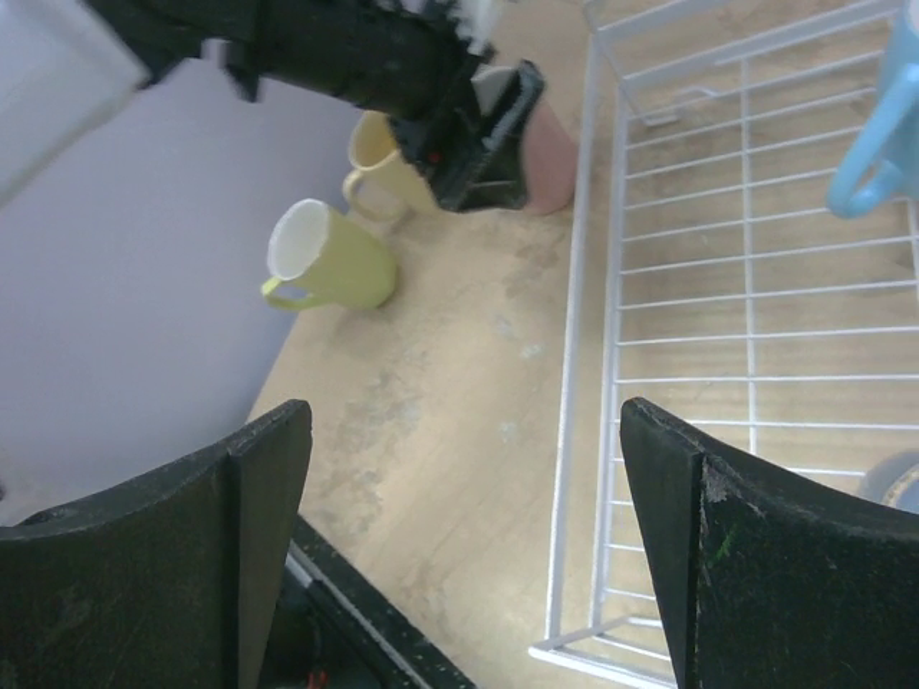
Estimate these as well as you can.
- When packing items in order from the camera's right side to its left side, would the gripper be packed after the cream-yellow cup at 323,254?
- No
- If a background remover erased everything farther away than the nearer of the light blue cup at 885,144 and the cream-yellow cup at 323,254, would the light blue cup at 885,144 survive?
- Yes
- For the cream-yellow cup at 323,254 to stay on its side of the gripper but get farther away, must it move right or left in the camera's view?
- Left
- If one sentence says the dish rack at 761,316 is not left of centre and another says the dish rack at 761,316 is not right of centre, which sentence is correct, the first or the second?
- The first
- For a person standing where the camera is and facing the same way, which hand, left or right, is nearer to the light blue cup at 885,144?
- Right
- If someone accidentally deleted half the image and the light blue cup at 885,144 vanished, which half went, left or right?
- Right
